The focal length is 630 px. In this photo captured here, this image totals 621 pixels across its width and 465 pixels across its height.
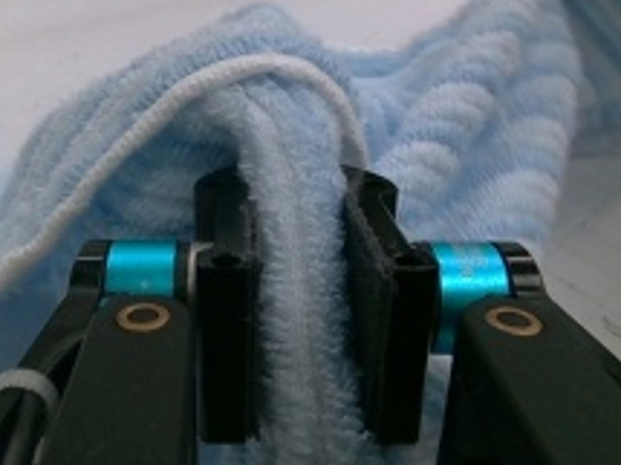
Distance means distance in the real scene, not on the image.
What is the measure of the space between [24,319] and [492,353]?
146 millimetres

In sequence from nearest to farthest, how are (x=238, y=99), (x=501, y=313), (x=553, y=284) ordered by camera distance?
(x=501, y=313)
(x=238, y=99)
(x=553, y=284)

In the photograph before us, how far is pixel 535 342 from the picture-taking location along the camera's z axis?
7.1 cm

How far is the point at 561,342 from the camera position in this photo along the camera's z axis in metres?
0.071

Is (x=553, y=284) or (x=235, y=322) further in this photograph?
(x=553, y=284)

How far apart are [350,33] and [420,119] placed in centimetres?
23.7

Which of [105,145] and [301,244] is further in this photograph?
[105,145]

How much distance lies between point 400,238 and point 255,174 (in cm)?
2.4

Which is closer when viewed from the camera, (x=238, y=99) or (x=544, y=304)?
(x=544, y=304)

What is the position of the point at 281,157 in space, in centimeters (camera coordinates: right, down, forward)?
(-0.5, -1.2, 9.9)

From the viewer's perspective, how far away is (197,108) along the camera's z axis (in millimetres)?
107

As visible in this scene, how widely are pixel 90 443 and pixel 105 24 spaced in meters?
0.319

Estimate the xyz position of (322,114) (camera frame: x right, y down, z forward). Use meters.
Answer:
(0.002, -0.021, 0.113)

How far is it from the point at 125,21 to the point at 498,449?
1.078ft

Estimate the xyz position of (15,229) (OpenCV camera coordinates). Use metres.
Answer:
(-0.062, 0.000, 0.127)

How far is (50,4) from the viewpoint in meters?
0.334

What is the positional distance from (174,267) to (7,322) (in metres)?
0.115

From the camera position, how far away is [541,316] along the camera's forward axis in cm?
7.5

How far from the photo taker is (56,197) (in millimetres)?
120

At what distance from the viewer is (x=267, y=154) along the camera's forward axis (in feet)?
0.322

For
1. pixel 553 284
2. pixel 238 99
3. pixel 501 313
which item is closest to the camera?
pixel 501 313

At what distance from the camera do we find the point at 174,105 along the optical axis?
106 mm

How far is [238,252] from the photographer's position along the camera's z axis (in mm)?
82
